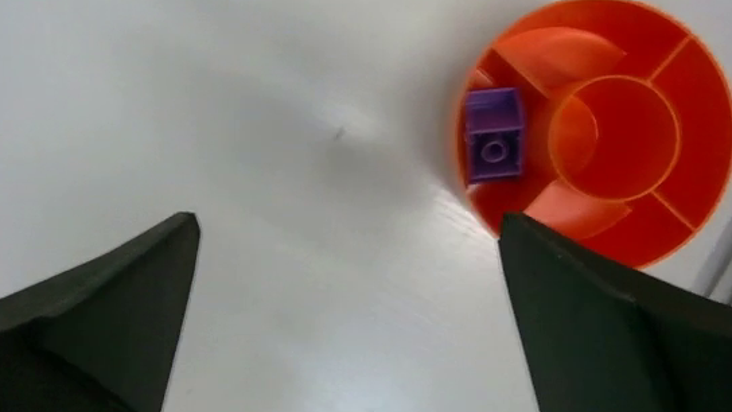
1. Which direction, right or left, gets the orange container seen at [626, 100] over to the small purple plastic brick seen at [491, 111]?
Left
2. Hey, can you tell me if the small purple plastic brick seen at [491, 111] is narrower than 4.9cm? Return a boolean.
True
